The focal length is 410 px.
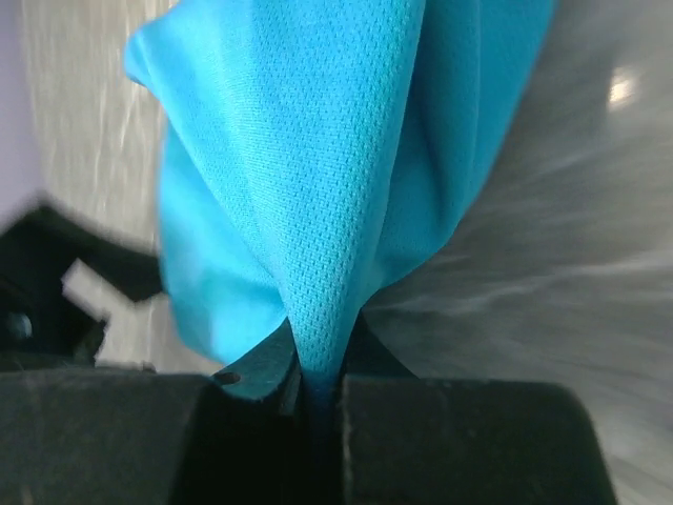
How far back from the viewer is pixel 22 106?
566 millimetres

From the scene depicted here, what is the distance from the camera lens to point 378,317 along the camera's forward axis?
191mm

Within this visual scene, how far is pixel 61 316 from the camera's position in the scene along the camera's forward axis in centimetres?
28.2

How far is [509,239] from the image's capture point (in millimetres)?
141

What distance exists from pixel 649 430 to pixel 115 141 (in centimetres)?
40.6

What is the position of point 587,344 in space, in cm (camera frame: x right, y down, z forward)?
(7.8, 3.0, 13.1)

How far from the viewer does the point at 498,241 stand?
0.144 metres

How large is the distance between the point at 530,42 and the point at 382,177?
69 mm

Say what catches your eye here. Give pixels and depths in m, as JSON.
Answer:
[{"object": "fine knit", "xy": [347, 189], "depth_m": 0.086}]

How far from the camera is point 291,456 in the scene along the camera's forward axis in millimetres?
62

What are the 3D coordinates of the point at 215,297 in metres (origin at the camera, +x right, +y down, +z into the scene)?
(-0.072, 0.026, 0.230)

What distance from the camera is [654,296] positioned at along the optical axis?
11.6 cm

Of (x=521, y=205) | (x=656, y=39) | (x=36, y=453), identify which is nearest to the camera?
(x=36, y=453)

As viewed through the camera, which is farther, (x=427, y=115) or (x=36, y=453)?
(x=427, y=115)

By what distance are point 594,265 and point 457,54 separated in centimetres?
7.5

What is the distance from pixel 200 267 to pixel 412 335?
126mm

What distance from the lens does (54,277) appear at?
277mm

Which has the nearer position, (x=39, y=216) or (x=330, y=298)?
(x=330, y=298)
